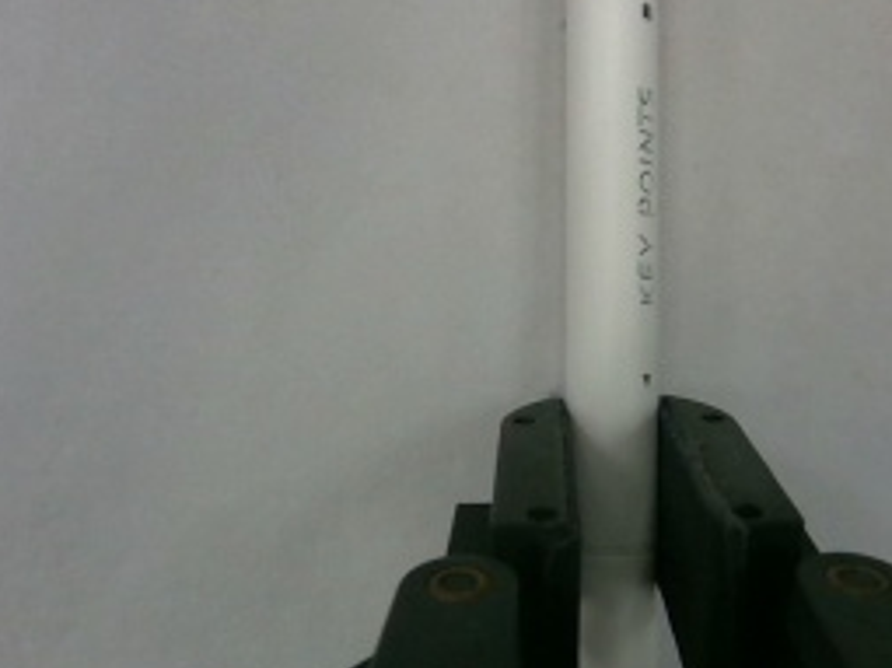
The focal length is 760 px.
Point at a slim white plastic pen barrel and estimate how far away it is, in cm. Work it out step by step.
Position in the image: (617, 253)
Edge pixels: (564, 374), (652, 374)
Size in the image = 652 - 564 = 88 px
Real size ~ 1.0 cm
Depth = focal length * real size / size in the image = 760 * 1.0 / 88 = 8.6 cm
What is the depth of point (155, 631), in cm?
10.8
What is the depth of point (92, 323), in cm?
10.6
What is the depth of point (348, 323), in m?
0.11
